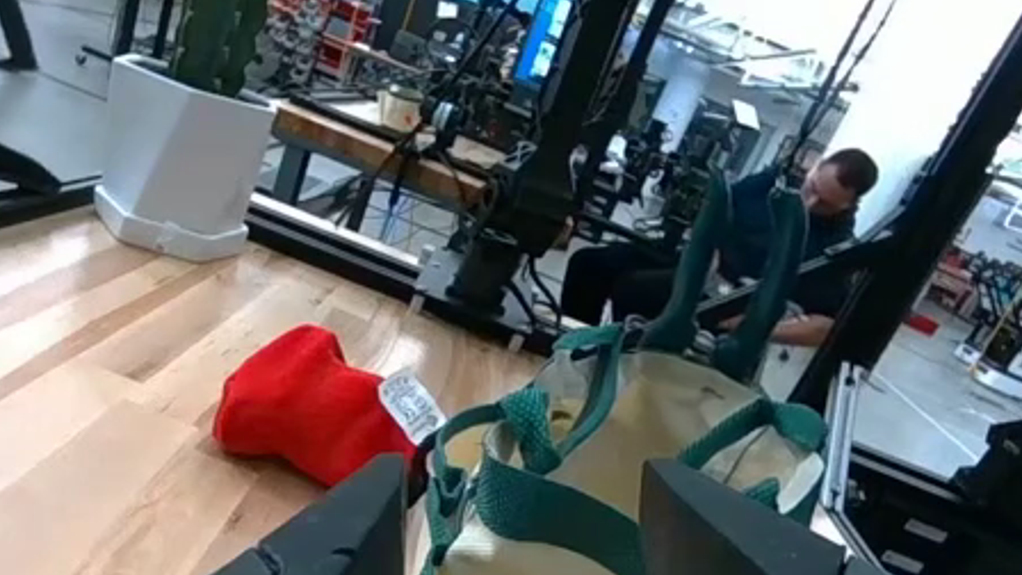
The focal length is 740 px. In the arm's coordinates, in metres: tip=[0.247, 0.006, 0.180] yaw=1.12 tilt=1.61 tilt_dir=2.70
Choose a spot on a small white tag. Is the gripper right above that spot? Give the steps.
Small white tag: at (407, 405)
Spot straight below the gripper: below the image
Gap right in the image ≈ -0.005 m
Gap up in the image ≈ 0.267 m
Image right, in the arm's axes = (cos(yaw), sin(yaw)) = (cos(1.12), sin(1.12)) = (0.436, 0.900)
Image up, in the arm's axes = (-sin(yaw), cos(yaw)) = (-0.900, 0.436)
Move = gap right * image right + gap up * image up = -0.005 * (0.436, 0.900) + 0.267 * (-0.900, 0.436) = (-0.242, 0.112) m
New position = tip + move = (0.247, 0.006) + (-0.242, 0.112) = (0.005, 0.118) m
Distance to move = sqrt((-0.242)^2 + 0.112^2) = 0.267 m
Lined up (within 0.02 m)? 0.267 >= 0.02, so no
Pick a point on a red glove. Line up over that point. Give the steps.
Red glove: at (304, 402)
Spot straight below the gripper: below the image
Gap right in the image ≈ -0.056 m
Gap up in the image ≈ 0.276 m
Image right, in the arm's axes = (cos(yaw), sin(yaw)) = (cos(1.12), sin(1.12)) = (0.436, 0.900)
Image up, in the arm's axes = (-sin(yaw), cos(yaw)) = (-0.900, 0.436)
Move = gap right * image right + gap up * image up = -0.056 * (0.436, 0.900) + 0.276 * (-0.900, 0.436) = (-0.273, 0.070) m
New position = tip + move = (0.247, 0.006) + (-0.273, 0.070) = (-0.026, 0.076) m
Distance to move = sqrt((-0.273)^2 + 0.070^2) = 0.282 m
Lined up before the move (within 0.02 m)? 0.282 >= 0.02, so no
